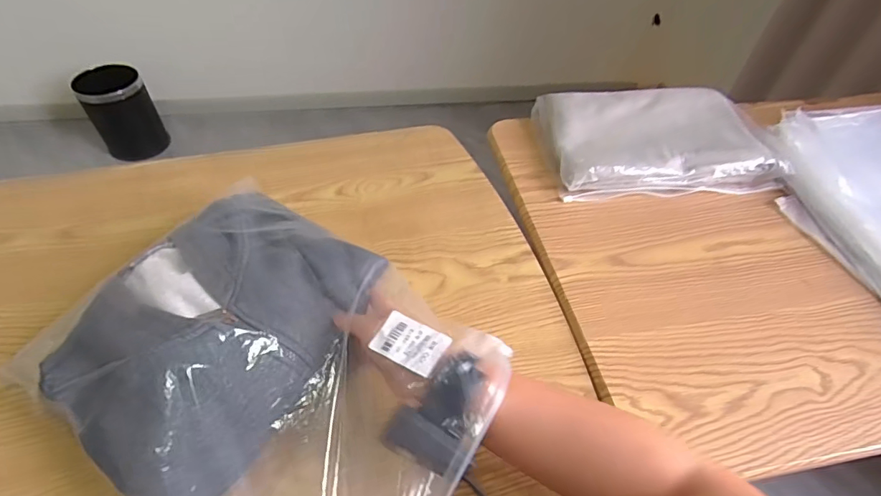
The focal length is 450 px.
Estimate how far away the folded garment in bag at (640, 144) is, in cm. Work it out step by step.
Edge pixels: (547, 151), (771, 141)
Physical span ≈ 33.6 cm
Span in pixels = sqrt((771 - 547)^2 + (151 - 141)^2) = 224 px
Distance = focal length * physical span / span in pixels = 450 * 33.6 / 224 = 67.5 cm
